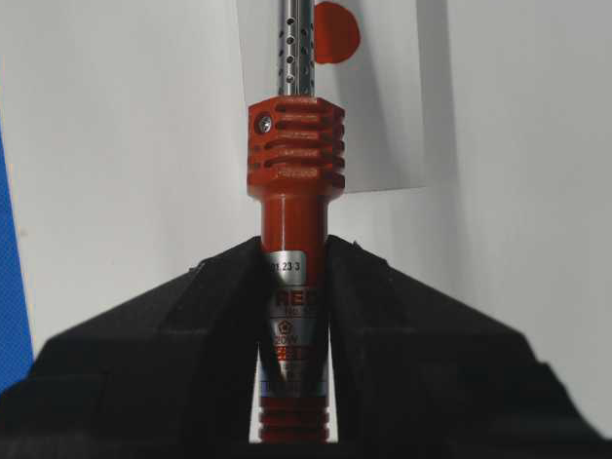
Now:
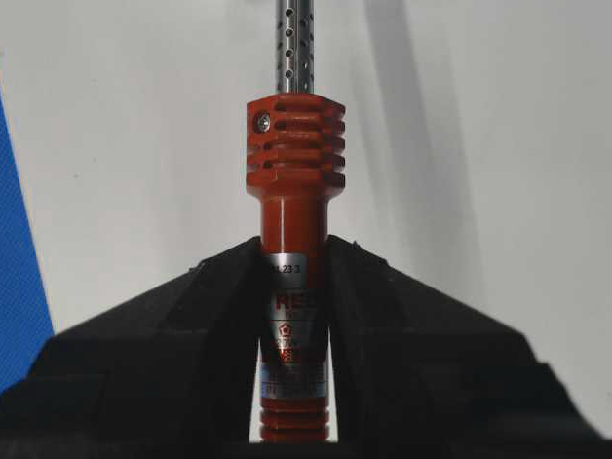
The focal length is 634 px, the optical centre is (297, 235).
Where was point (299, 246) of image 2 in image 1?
moved
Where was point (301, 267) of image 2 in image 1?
moved
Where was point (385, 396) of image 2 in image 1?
on the gripper
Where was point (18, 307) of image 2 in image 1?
out of view
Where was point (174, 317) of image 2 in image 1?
on the gripper
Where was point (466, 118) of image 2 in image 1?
hidden
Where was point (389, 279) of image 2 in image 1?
on the gripper
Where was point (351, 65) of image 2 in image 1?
hidden
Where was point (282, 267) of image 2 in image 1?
moved
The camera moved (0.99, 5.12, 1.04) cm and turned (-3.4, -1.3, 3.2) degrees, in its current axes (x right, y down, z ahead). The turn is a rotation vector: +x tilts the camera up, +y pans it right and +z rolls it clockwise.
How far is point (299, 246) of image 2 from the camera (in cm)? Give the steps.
In image 1: it moved, so can't triangulate
Estimated depth: about 14.8 cm
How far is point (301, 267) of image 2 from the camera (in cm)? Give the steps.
In image 1: it moved, so can't triangulate
Estimated depth: about 14.8 cm
